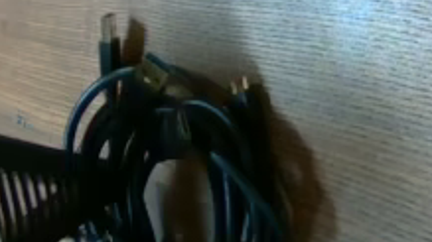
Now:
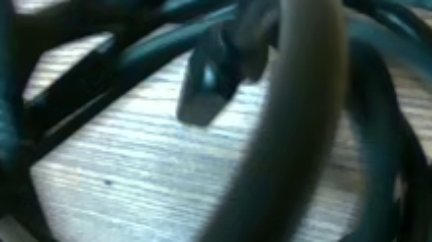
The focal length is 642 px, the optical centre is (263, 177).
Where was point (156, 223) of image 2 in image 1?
hidden
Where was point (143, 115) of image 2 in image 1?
hidden
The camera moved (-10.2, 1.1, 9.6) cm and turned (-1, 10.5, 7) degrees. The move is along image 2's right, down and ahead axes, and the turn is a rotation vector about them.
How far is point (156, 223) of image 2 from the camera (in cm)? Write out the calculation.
Same point in image 1: hidden, so can't triangulate
Depth by eye ≈ 22.8 cm
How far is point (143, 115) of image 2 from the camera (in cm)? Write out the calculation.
Same point in image 1: hidden, so can't triangulate
Depth by eye ≈ 22.2 cm
